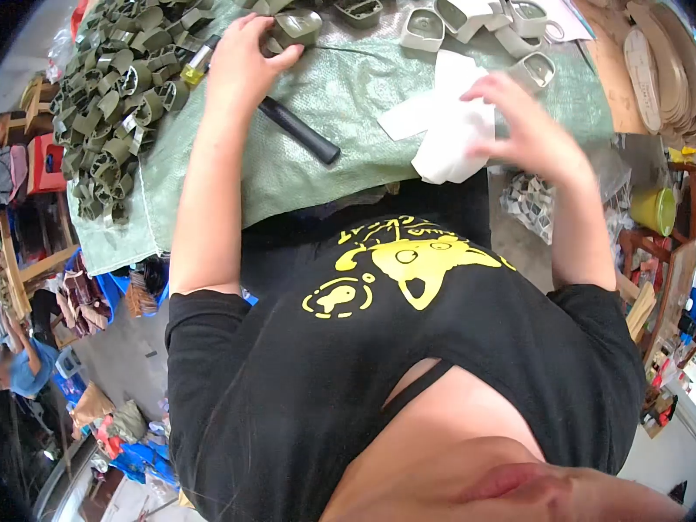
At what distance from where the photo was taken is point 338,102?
29.8 centimetres

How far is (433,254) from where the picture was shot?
0.248 metres

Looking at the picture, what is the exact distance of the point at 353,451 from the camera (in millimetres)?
144

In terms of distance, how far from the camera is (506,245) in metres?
1.139

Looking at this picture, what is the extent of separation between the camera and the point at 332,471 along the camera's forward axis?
13.7cm

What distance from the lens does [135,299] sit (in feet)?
3.501

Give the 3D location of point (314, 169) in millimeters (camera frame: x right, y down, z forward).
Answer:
(-44, -116, 325)

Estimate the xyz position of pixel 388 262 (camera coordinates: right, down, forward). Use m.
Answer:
(0.038, 0.002, 0.255)

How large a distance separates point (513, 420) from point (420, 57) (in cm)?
40.2

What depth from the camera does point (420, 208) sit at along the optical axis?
529 mm

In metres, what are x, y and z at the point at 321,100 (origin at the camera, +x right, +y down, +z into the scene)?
(-0.036, -0.204, 0.297)

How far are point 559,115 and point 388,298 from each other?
396 millimetres

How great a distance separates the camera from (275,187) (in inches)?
13.32

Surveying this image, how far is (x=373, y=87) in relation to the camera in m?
0.290
